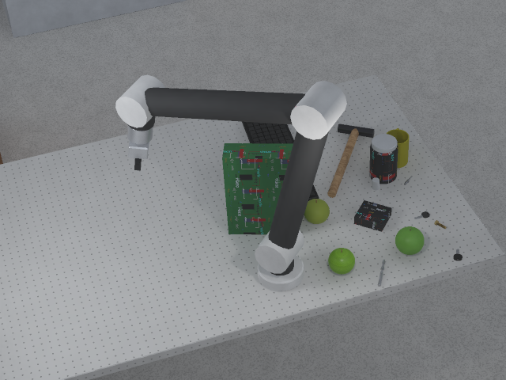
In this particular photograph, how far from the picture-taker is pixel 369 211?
320.6 cm

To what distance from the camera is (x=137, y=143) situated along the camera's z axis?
9.807ft

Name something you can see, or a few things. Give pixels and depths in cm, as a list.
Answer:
- hammer (347, 153): 340.8 cm

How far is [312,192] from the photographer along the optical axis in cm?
329.5

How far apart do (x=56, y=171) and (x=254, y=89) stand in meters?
1.58

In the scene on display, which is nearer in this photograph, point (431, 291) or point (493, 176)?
point (431, 291)

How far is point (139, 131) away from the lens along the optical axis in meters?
2.96

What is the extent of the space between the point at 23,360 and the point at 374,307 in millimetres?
1407

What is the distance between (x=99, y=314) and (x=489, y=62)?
100.23 inches

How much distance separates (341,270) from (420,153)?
579 millimetres

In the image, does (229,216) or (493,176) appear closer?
(229,216)

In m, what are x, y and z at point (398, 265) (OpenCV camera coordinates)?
(0.393, 0.203, 3.083)

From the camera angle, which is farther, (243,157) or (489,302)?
(489,302)

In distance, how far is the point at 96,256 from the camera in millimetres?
3163

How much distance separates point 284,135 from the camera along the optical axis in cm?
349.7

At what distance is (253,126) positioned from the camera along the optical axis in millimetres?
3544

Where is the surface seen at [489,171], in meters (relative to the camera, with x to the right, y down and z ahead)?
(0.905, -0.071, 4.388)

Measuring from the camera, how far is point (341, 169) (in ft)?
11.00
